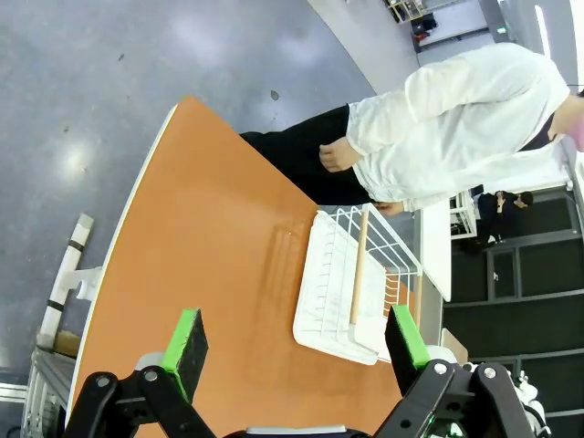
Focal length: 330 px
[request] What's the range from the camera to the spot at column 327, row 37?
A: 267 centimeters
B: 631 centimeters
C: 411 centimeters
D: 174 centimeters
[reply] A: 267 centimeters
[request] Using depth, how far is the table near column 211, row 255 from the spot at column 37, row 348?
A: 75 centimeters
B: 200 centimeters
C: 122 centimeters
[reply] A: 75 centimeters
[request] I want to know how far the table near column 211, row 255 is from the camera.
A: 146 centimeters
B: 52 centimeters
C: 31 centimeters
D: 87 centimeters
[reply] B: 52 centimeters
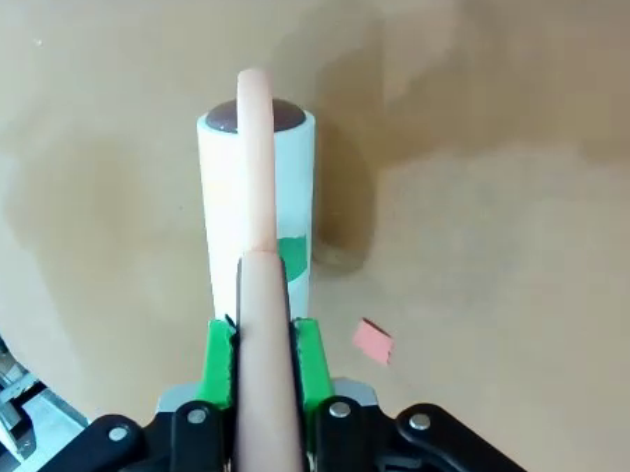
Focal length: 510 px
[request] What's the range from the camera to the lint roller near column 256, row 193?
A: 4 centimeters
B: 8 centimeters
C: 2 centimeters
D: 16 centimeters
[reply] D: 16 centimeters
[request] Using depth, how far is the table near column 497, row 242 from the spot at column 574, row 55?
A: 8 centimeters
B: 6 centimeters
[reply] A: 8 centimeters
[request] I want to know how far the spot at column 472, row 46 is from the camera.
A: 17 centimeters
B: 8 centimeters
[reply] A: 17 centimeters
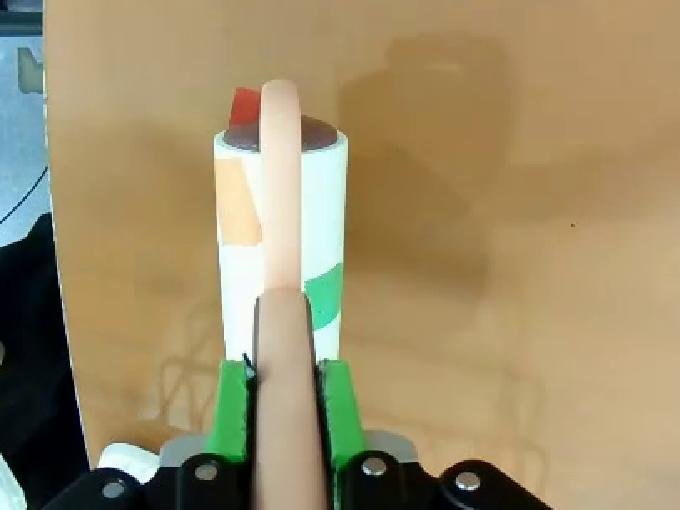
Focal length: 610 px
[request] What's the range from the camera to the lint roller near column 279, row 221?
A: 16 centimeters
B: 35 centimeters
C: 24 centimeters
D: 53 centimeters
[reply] A: 16 centimeters
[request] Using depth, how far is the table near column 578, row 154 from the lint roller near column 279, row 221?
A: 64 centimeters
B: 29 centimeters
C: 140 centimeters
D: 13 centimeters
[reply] D: 13 centimeters
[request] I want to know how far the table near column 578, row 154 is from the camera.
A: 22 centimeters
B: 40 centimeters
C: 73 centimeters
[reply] A: 22 centimeters
